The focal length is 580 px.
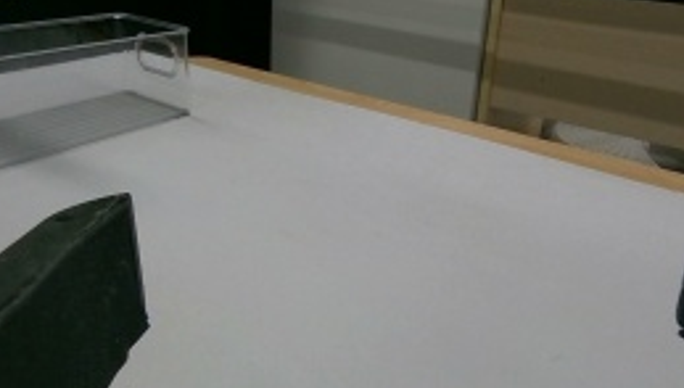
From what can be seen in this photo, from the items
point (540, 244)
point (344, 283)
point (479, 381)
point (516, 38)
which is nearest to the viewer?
point (479, 381)

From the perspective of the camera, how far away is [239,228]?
0.326 metres

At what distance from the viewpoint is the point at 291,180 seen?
1.260 feet

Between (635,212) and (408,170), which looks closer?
(635,212)

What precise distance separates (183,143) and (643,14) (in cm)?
120.1

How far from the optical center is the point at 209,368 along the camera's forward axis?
0.744 ft

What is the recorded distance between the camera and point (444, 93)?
1.588 meters

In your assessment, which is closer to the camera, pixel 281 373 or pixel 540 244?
pixel 281 373

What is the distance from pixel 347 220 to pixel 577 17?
1.233 meters

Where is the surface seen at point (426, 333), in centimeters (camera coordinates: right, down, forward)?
(3.7, 6.0, 24.8)

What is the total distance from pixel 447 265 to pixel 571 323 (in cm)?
6.7

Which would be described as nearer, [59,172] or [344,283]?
[344,283]

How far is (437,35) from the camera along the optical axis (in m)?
1.546

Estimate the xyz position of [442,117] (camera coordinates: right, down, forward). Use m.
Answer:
(0.103, -0.079, 0.585)

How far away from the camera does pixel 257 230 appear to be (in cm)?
32.3

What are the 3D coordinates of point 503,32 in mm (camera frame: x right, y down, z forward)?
(419, -419, 1468)

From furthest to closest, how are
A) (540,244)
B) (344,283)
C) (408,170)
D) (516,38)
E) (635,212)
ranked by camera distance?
1. (516,38)
2. (408,170)
3. (635,212)
4. (540,244)
5. (344,283)

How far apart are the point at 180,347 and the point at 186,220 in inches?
4.31

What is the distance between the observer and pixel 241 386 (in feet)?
0.717

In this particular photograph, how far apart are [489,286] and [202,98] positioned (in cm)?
35.6

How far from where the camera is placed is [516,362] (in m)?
0.233

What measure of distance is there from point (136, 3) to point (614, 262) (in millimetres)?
1548

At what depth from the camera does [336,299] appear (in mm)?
268
